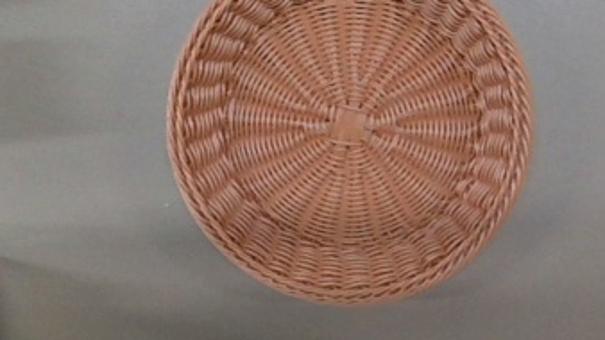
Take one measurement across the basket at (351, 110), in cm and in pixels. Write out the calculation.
Actual size ≈ 29.0 cm
Opposite edges: (169, 120), (530, 120)
Size in pixels = 530 - 169 = 361 px
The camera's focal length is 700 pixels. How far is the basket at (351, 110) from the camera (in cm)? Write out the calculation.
Depth = focal length × actual size / size in pixels = 700 × 29.0 / 361 = 56.2 cm
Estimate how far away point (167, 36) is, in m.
0.598
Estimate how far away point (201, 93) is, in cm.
57.5
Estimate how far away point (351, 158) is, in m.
0.608
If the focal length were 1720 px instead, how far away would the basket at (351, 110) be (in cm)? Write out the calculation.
Depth = focal length × actual size / size in pixels = 1720 × 29.0 / 361 = 138.2 cm
